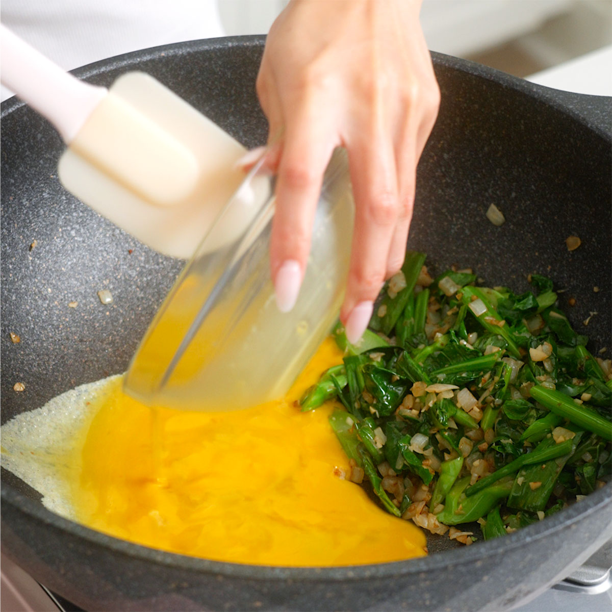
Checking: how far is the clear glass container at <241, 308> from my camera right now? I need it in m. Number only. 0.371
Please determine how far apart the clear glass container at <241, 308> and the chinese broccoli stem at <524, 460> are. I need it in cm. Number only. 16.7
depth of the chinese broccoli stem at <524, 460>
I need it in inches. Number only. 18.6
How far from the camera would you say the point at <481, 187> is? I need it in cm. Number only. 56.0
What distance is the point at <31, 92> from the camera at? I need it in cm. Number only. 37.4
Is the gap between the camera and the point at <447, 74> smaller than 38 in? yes
